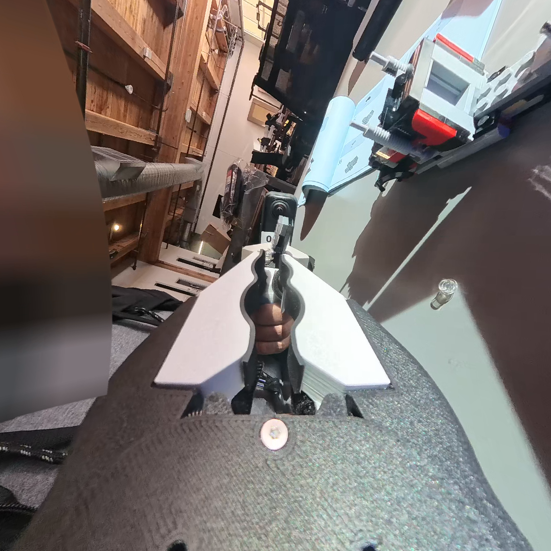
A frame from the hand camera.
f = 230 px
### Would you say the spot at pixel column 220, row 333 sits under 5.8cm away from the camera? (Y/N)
N

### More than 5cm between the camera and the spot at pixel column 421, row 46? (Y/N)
Y

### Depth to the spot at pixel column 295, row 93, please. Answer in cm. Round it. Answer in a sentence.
The camera is separated from the spot at pixel column 295, row 93 by 124cm.

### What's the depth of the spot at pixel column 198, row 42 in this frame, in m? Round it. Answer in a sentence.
Measured from the camera, the spot at pixel column 198, row 42 is 4.50m away.

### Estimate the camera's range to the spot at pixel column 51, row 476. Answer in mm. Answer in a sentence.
The z-distance from the camera to the spot at pixel column 51, row 476 is 154mm.

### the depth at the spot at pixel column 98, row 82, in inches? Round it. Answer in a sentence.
The estimated depth of the spot at pixel column 98, row 82 from the camera is 132in.

